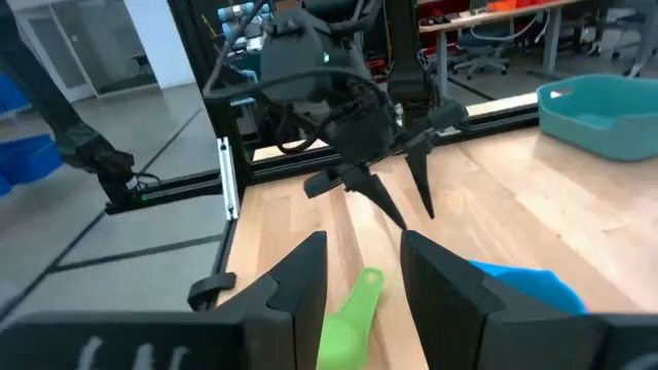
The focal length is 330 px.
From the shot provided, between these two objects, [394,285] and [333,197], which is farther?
[333,197]

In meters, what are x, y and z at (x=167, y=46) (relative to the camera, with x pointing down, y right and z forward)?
(-2.132, -2.500, 5.023)

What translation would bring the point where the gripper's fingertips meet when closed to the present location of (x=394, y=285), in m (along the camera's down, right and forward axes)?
(0.091, 0.059, 0.259)

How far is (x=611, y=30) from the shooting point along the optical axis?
332.0cm

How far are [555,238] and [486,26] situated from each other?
367.1 centimetres

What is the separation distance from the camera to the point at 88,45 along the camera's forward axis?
478.2 cm

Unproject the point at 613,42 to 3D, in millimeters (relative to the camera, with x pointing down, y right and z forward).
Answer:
(-1493, 2922, 3412)

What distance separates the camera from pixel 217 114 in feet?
1.867

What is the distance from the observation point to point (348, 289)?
376mm

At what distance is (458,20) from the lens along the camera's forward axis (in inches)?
117.26

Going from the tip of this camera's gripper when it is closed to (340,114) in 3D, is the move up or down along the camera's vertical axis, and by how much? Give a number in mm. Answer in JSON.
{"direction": "up", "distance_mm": 83}

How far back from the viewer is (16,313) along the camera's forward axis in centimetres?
170.6

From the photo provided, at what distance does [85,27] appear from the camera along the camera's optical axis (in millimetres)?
4673

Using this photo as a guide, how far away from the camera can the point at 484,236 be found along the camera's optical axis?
1.336 feet

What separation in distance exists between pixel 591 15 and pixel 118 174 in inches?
166.59

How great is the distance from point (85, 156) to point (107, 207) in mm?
113

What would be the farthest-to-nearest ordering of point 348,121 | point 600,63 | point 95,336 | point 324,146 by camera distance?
point 600,63 → point 324,146 → point 348,121 → point 95,336

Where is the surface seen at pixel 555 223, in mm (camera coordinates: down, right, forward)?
(45, 274, 403)

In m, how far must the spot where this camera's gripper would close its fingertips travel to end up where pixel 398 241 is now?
0.335

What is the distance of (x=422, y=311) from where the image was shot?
8.6 cm

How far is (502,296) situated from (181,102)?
5711mm

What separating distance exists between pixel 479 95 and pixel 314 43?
10.687 ft

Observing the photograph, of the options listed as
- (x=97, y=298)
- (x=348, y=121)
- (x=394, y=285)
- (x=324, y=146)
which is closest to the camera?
(x=348, y=121)

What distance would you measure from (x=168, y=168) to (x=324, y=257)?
10.773ft

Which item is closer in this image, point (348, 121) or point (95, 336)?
point (95, 336)

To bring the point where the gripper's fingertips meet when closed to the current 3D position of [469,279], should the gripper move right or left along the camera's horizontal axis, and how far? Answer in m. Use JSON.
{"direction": "right", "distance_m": 0.019}

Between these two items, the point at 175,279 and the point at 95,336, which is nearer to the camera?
the point at 95,336
